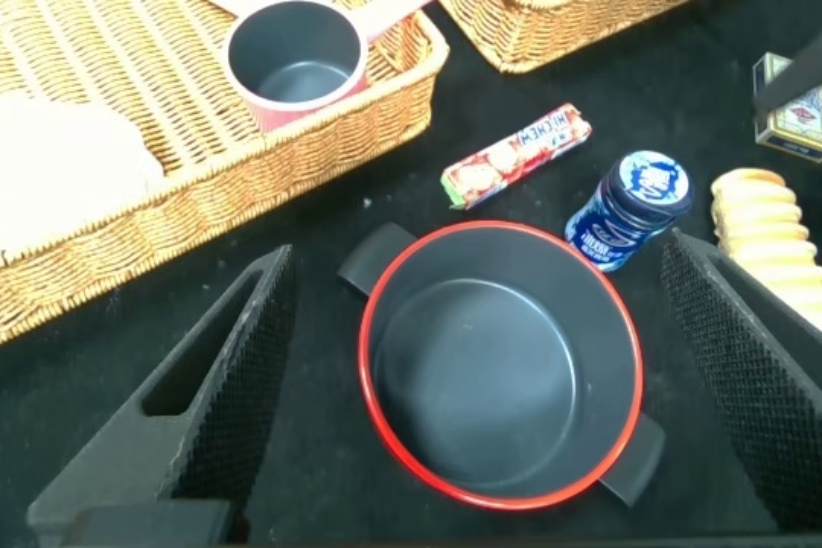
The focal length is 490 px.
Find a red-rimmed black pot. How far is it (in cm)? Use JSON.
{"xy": [503, 364], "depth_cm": 30.9}
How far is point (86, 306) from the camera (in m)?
0.285
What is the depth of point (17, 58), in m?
0.336
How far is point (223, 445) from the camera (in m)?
0.078
